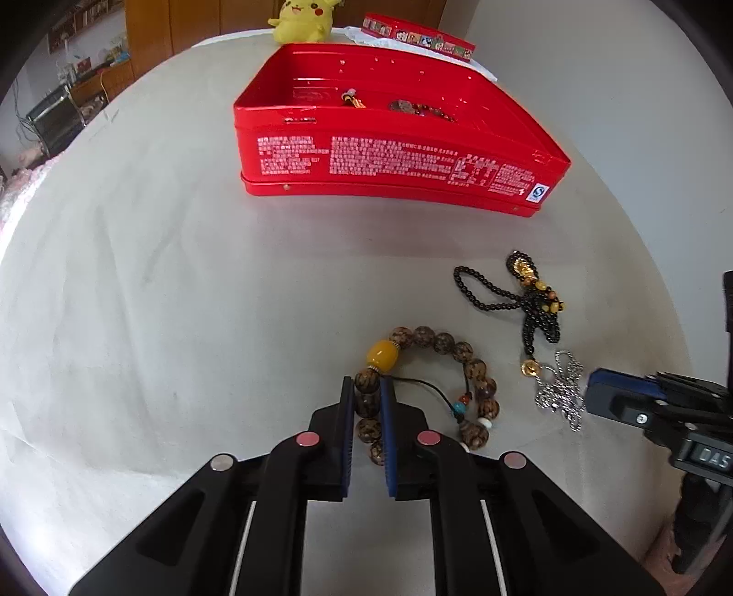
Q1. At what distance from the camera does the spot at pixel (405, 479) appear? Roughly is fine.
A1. Around 65 mm

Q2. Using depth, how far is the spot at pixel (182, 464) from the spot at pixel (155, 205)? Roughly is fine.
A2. Around 180 mm

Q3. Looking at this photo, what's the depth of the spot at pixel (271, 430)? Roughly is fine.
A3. Around 114 mm

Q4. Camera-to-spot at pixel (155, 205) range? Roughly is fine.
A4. Around 157 mm

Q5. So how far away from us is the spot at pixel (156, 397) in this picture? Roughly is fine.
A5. Around 108 mm

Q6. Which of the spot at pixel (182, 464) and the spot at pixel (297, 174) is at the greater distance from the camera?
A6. The spot at pixel (297, 174)

